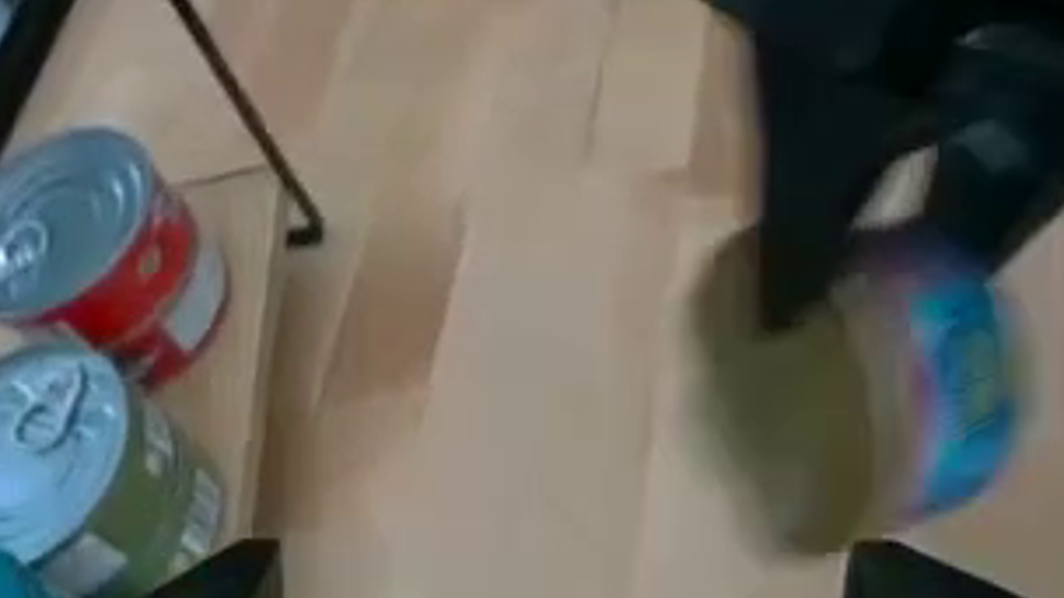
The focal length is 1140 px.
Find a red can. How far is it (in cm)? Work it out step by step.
Location: (89, 257)
Edge pixels: (64, 328), (142, 148)
Size in pixels = √((142 − 64)² + (328 − 148)²) = 196 px
Real size ≈ 7.3 cm
Distance from the camera = focal length × real size / size in pixels = 1140 × 7.3 / 196 = 42.5 cm
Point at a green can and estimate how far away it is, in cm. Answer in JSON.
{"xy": [57, 463], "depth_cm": 35.7}
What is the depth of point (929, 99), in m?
0.226
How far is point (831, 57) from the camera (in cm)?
20.4
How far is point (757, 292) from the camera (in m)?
0.283
